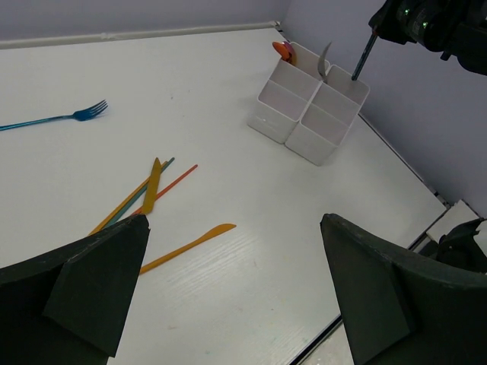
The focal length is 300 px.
**Which vertical line of a 3x3 composition grid lies farther from the white divided container at (x=325, y=123): right or left?**
Left

**If you cut the picture in two and binned the half without the white divided container at (x=325, y=123), which half, right or left, did you bin?**
Left

